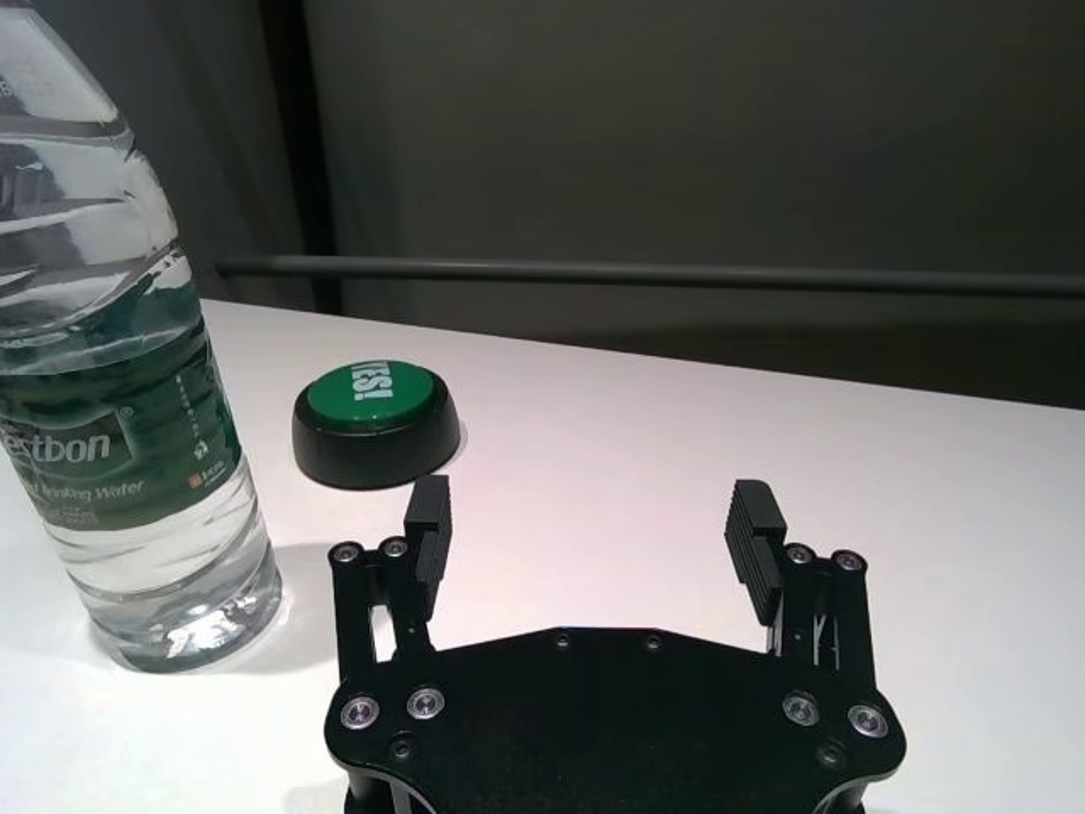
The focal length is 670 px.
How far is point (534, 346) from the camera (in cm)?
47.1
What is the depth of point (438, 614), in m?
0.26
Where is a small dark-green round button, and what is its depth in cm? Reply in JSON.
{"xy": [375, 423], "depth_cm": 32.1}
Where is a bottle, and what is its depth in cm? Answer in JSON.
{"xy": [119, 436], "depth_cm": 18.4}
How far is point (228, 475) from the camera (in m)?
0.21
